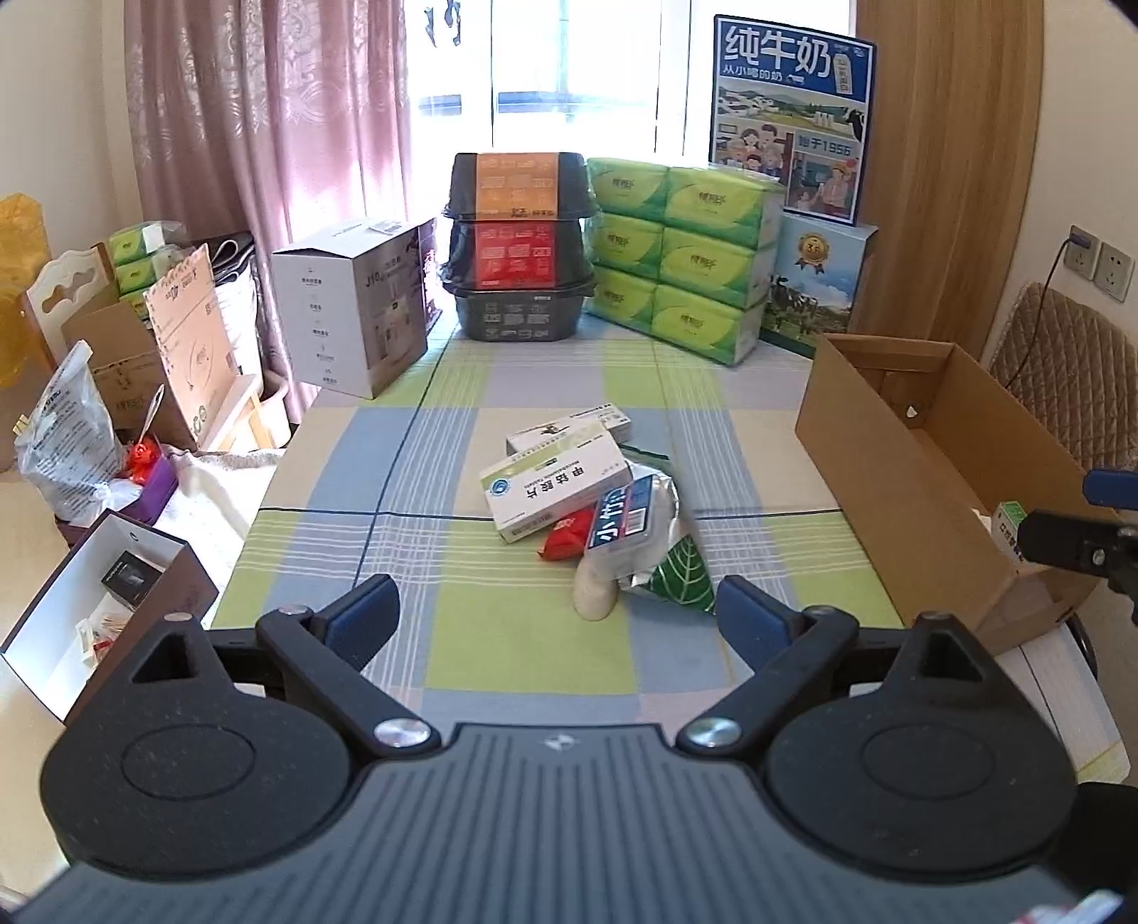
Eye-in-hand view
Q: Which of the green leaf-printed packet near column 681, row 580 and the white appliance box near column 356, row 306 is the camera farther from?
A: From the camera's viewpoint, the farther of the green leaf-printed packet near column 681, row 580 and the white appliance box near column 356, row 306 is the white appliance box.
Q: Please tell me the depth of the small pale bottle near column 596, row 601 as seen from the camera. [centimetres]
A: The camera is separated from the small pale bottle near column 596, row 601 by 38.1 centimetres.
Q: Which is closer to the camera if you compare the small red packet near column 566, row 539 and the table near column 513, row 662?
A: Measured from the camera, the closer of the small red packet near column 566, row 539 and the table near column 513, row 662 is the table.
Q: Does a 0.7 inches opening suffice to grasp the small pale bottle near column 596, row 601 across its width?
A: nope
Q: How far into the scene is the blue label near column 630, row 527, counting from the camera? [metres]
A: The distance between the lens and the blue label near column 630, row 527 is 0.367 metres.
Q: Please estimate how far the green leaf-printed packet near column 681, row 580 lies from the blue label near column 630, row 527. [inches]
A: The direct distance between the green leaf-printed packet near column 681, row 580 and the blue label near column 630, row 527 works out to 2.3 inches.
